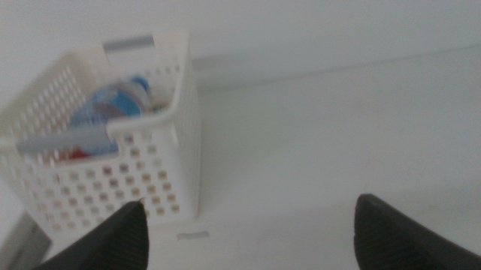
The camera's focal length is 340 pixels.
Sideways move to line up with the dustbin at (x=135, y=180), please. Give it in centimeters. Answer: left by 9.6 cm
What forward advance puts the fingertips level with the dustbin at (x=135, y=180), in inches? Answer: 6.5 in
